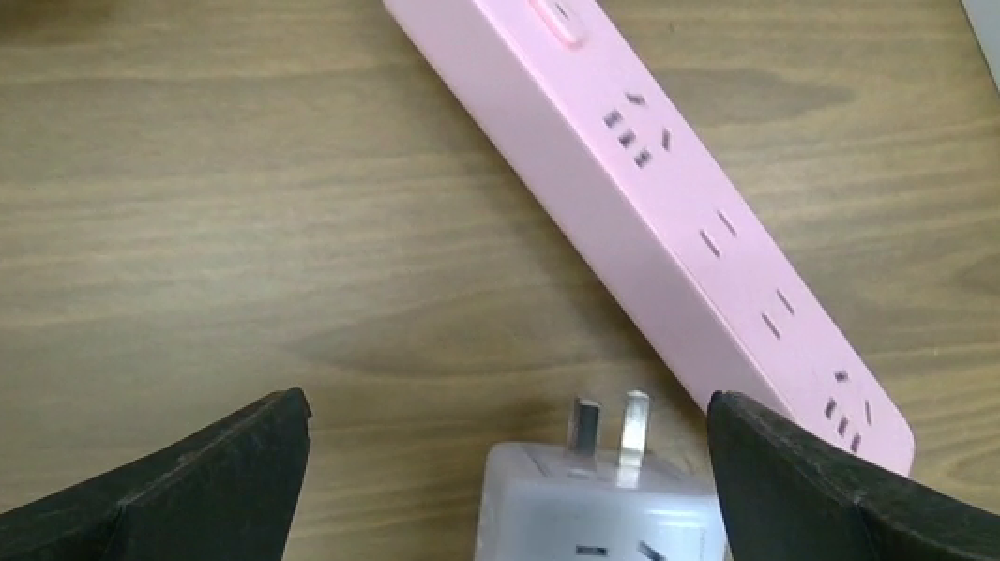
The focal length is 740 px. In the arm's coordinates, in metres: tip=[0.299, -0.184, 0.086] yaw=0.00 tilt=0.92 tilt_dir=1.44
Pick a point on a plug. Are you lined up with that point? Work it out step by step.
Plug: pixel (599, 558)
Spot straight below the gripper: (478, 384)
Offset right in the picture ≈ 0.022 m
Offset up in the picture ≈ -0.036 m
Picture right, in the arm's axes = (cos(yaw), sin(yaw)) = (cos(0.00), sin(0.00)) = (1.000, 0.000)
Picture up, in the arm's axes = (-sin(yaw), cos(yaw)) = (0.000, 1.000)
Move = offset right × picture right + offset up × picture up = 0.022 × (1.000, 0.000) + (-0.036) × (0.000, 1.000) = (0.022, -0.036) m
Target = tip + move = (0.299, -0.184) + (0.022, -0.036) = (0.321, -0.220) m
Distance to move = √(0.022² + (-0.036)²) = 0.042 m
Lined up (within 0.02 m)? 0.042 ≥ 0.02, so no
